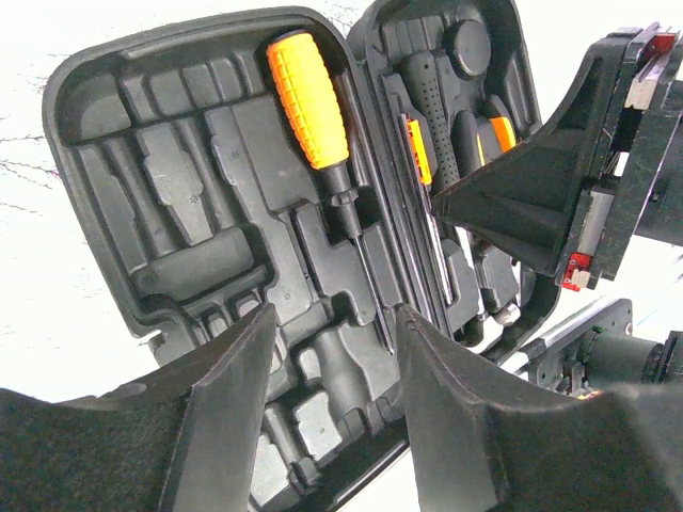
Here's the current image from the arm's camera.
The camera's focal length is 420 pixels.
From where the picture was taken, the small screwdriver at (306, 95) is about 0.198 metres away.
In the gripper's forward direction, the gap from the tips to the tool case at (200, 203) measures 0.054 metres.
